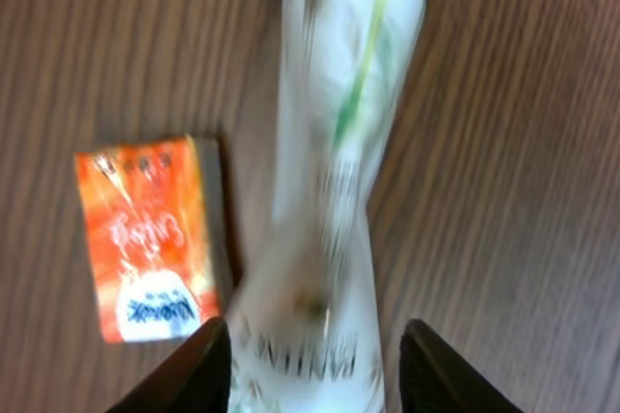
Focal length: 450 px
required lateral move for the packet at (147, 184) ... left
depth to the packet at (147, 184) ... 162 mm
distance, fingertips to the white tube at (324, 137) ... 77 mm
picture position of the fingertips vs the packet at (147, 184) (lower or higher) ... lower
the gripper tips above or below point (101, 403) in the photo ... above
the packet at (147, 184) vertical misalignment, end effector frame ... up by 2 mm
